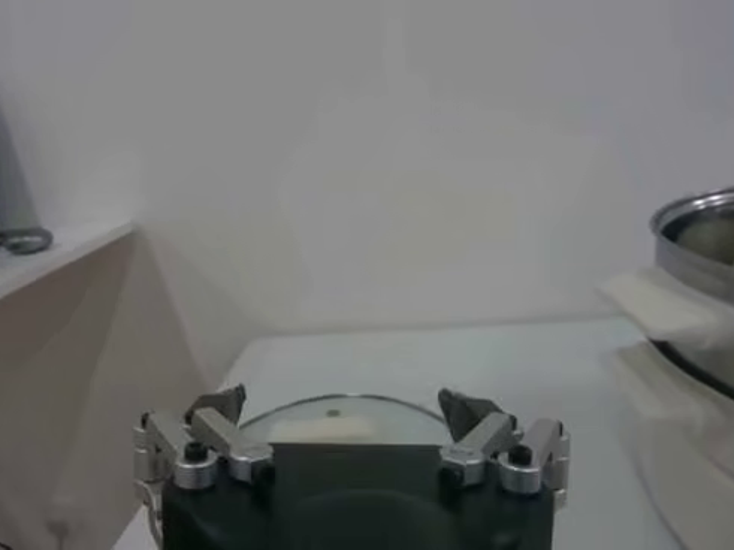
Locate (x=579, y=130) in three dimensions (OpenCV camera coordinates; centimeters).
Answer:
(25.9, -17.7, 62.7)

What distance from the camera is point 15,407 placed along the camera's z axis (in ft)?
2.809

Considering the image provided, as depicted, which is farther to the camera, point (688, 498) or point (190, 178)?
point (190, 178)

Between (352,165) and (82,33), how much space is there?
41.3 centimetres

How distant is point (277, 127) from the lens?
658 millimetres

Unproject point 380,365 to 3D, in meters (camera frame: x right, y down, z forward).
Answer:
(0.016, 0.116, 0.635)

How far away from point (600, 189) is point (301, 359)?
44.6 cm

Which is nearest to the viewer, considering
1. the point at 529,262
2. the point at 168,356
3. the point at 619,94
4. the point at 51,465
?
the point at 619,94

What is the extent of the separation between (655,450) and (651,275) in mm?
147

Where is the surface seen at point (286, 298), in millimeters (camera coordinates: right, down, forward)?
(-123, 35, 732)

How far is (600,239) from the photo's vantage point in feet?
2.185

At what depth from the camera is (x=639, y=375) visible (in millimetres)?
336

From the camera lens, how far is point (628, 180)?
640mm

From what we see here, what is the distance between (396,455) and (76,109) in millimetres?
731

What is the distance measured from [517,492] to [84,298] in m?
0.804

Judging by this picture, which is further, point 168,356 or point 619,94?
point 168,356

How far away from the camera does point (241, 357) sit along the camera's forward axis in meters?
0.690

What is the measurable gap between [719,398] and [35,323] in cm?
91.7

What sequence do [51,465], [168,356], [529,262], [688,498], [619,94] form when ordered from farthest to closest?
[51,465] → [168,356] → [529,262] → [619,94] → [688,498]

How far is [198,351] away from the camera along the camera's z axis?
779 mm

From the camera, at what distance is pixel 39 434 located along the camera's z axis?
871 mm

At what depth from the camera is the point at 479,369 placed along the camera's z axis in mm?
602
